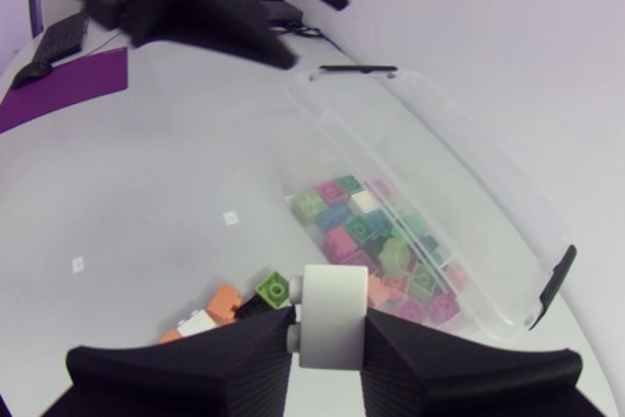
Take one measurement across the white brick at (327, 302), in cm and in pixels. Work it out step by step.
Real span ≈ 3.1 cm
Opposite edges: (326, 369), (329, 264)
Apparent span = √((329 - 326)² + (369 - 264)²) = 105 px
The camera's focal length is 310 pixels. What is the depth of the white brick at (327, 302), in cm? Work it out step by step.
Distance = focal length · real span / apparent span = 310 · 3.1 / 105 = 9.2 cm
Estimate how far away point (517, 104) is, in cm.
45.2
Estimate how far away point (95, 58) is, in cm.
50.7
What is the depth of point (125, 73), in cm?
48.9
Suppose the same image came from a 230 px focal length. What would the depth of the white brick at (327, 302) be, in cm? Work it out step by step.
Distance = focal length · real span / apparent span = 230 · 3.1 / 105 = 6.8 cm
